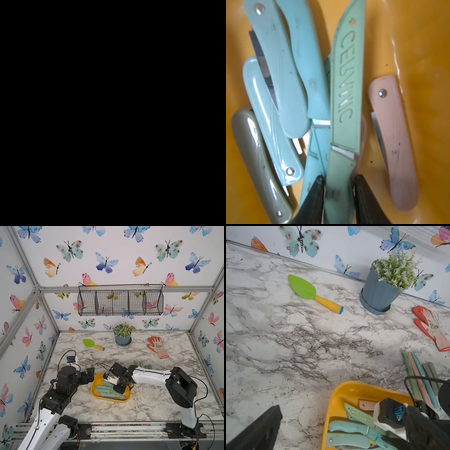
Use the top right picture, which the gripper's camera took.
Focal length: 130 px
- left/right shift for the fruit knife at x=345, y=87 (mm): right: 5
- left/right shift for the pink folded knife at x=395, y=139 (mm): right: 42
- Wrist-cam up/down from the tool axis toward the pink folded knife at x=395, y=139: up
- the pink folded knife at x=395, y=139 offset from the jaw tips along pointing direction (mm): 11
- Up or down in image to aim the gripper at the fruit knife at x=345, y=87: up
